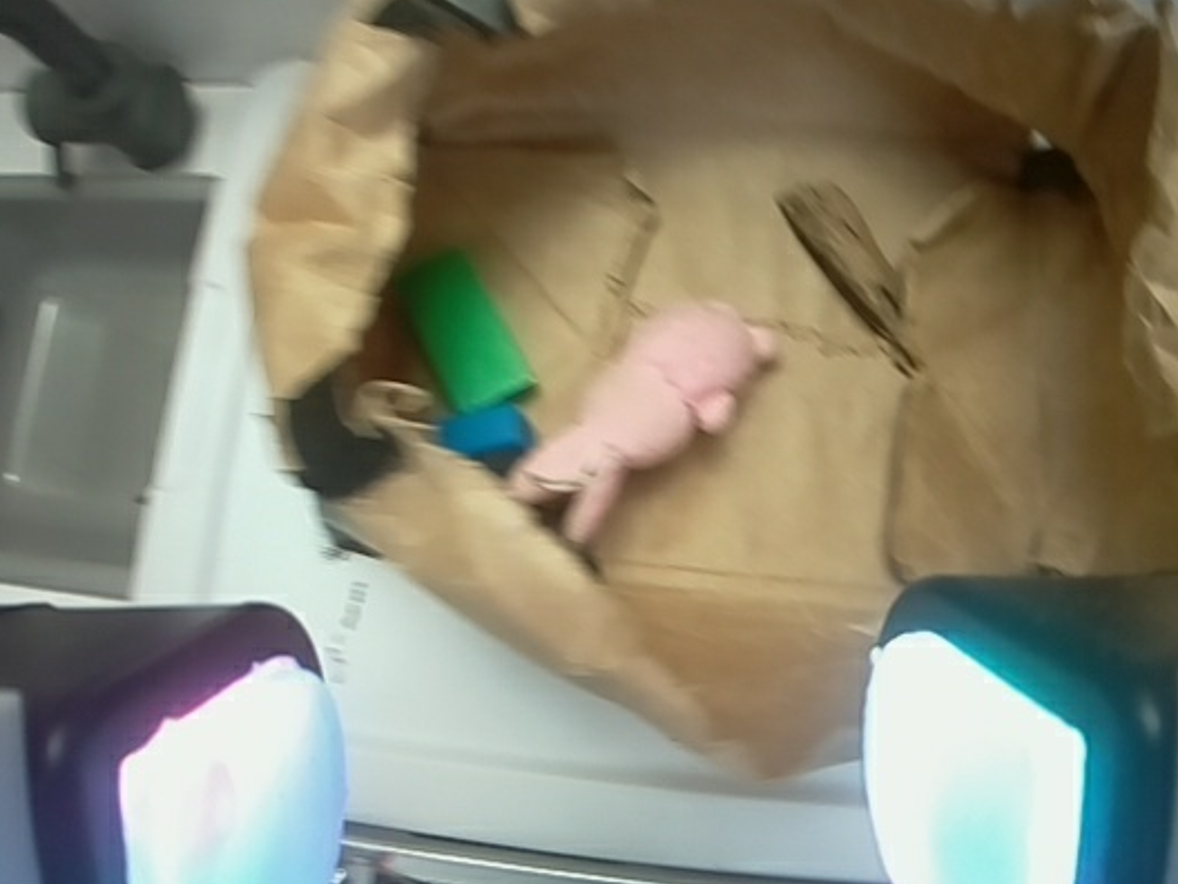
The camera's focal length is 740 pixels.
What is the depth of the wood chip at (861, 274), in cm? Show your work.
True span: about 2.0 cm
Edge pixels: (837, 291), (885, 258)
Apparent span = sqrt((885 - 837)^2 + (291 - 258)^2) = 58 px
Distance from the camera = focal length * true span / apparent span = 740 * 2.0 / 58 = 25.5 cm
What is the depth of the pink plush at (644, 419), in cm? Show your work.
True span: about 8.6 cm
Edge pixels: (567, 508), (736, 316)
Apparent span = sqrt((736 - 567)^2 + (508 - 316)^2) = 256 px
Distance from the camera = focal length * true span / apparent span = 740 * 8.6 / 256 = 24.9 cm
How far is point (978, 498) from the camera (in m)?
0.248
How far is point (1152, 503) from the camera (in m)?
0.178
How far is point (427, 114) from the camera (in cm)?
27.8
